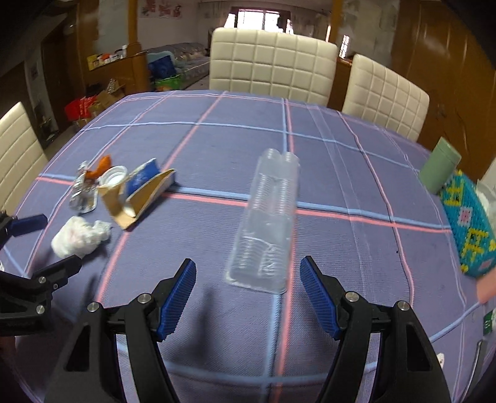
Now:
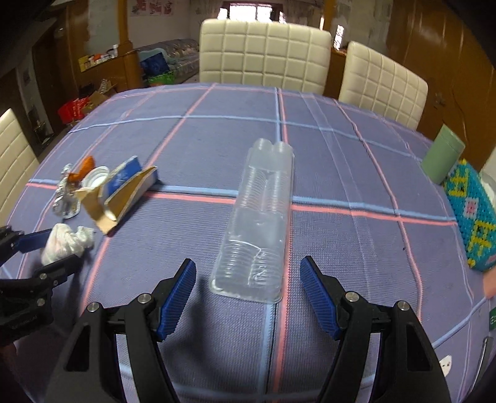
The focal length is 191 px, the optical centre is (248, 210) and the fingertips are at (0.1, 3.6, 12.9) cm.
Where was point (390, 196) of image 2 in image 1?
[386, 203]
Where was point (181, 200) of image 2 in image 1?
[197, 201]
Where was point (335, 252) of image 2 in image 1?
[334, 252]
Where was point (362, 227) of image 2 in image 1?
[359, 231]
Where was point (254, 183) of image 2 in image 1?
[263, 189]
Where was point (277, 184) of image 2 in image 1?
[284, 190]
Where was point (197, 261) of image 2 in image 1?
[211, 256]
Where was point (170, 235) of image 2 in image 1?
[188, 232]
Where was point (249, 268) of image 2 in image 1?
[260, 261]
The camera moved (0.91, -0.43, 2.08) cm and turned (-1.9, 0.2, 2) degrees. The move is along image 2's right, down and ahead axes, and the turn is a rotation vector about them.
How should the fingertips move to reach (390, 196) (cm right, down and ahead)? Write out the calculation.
Match in image 1: (386, 203)
Lens distortion: too large to triangulate
Estimated depth ≈ 19.9 cm
Right of the camera ≈ 18.7 cm
Down from the camera ≈ -1.9 cm
From the fingertips = (right, down, depth) − fingertips = (18.7, -1.9, 19.9) − (0.1, 3.6, 12.9) = (18.6, -5.5, 7.0) cm
Between the fingers? no
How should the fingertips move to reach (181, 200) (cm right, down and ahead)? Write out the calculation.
Match in image 1: (197, 201)
Lens distortion: too large to triangulate
Estimated depth ≈ 17.4 cm
Right of the camera ≈ -6.4 cm
Down from the camera ≈ -1.0 cm
From the fingertips = (right, down, depth) − fingertips = (-6.4, -1.0, 17.4) − (0.1, 3.6, 12.9) = (-6.5, -4.6, 4.5) cm
Between the fingers? no
